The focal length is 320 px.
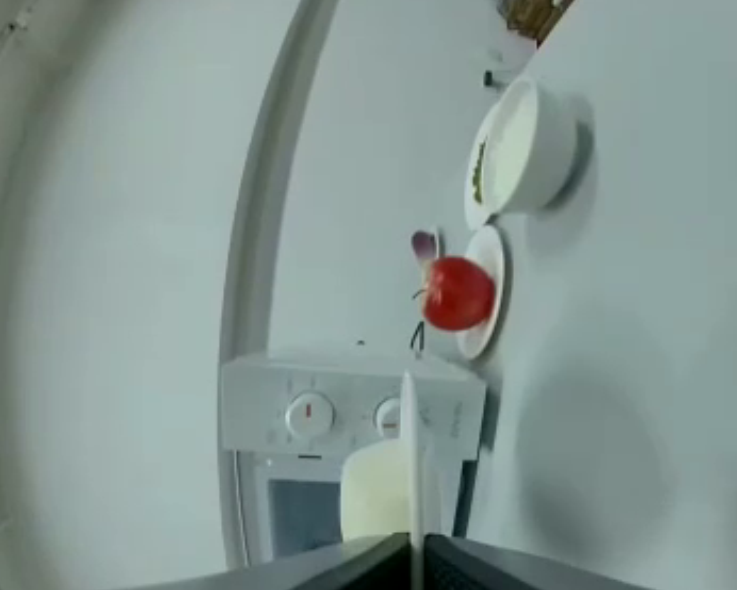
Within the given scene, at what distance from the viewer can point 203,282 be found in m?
1.327

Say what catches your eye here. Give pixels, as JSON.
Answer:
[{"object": "food", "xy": [373, 493]}, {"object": "plate", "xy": [410, 446]}]

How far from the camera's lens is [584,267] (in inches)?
7.23

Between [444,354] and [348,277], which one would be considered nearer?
[444,354]

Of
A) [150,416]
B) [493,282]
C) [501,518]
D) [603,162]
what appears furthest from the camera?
[150,416]

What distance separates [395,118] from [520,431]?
5.632ft

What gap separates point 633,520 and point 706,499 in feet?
0.142

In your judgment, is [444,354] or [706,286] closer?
[706,286]

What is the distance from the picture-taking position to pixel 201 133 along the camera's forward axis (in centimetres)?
142.8

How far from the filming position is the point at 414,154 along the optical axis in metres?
1.584

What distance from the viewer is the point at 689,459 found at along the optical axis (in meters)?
0.078

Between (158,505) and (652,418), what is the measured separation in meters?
1.774

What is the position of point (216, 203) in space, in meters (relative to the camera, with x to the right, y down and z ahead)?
(-0.644, -0.402, 1.376)

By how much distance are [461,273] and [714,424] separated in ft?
0.854

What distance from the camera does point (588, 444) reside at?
0.470 ft

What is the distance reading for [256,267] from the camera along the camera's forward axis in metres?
1.497

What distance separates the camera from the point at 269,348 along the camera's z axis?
1438mm

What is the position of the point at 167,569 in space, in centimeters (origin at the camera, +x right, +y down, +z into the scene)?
(-107.2, 123.8, 111.8)
